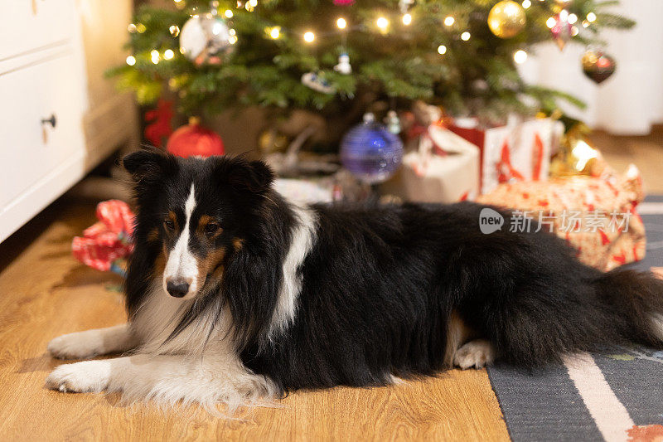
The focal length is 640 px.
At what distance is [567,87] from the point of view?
5.24m

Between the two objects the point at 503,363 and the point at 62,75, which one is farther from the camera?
the point at 62,75

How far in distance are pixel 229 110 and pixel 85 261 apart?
2.15 meters

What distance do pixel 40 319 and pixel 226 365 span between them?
39.7 inches

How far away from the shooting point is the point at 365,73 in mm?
3254

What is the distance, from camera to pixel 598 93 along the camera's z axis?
5.36 m

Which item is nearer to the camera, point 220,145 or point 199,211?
point 199,211

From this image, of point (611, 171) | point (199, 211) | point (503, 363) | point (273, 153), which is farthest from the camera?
point (273, 153)

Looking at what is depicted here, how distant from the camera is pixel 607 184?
2975 mm

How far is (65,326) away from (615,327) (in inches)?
78.9

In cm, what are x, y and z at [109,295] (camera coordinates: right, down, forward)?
(-95, 32, 277)

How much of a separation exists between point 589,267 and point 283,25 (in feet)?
6.40

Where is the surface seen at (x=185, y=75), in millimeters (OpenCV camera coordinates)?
(-775, -772, 3408)

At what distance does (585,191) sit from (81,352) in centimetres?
220

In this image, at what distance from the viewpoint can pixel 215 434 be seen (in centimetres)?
179

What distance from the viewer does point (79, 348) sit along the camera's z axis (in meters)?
2.16

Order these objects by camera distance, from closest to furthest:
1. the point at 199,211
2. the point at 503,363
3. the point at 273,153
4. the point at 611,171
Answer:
the point at 199,211, the point at 503,363, the point at 611,171, the point at 273,153

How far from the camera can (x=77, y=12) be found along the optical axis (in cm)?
363

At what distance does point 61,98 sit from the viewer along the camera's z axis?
333 centimetres

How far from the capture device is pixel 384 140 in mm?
3369

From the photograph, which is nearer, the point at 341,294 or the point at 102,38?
the point at 341,294

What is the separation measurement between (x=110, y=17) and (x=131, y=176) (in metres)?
2.67

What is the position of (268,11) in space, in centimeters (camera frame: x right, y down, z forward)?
(-33, -111, 340)
